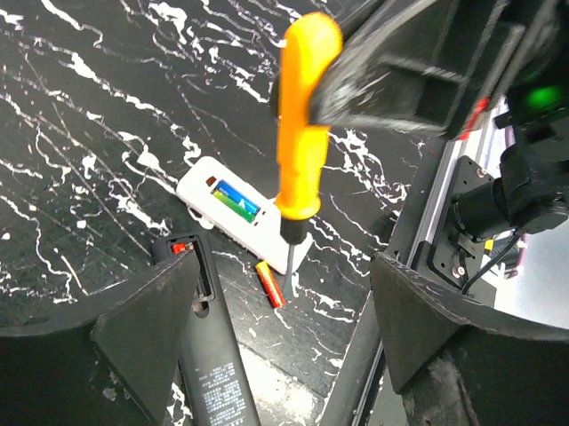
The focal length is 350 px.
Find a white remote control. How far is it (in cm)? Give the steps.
Position in the image: (223, 207)
Opposite edges: (227, 234), (257, 191)
Apparent size = √((257 - 227)² + (234 - 191)²) = 52 px
Real size ≈ 5.0 cm
Depth = focal length · real size / apparent size = 350 · 5.0 / 52 = 33.7 cm
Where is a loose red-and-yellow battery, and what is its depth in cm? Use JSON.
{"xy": [268, 284], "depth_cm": 31.1}
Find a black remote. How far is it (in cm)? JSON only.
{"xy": [209, 347], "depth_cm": 26.7}
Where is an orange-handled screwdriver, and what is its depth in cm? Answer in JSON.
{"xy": [302, 116], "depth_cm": 11.7}
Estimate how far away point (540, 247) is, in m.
0.506
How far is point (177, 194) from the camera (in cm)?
31.5
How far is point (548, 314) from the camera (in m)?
0.459
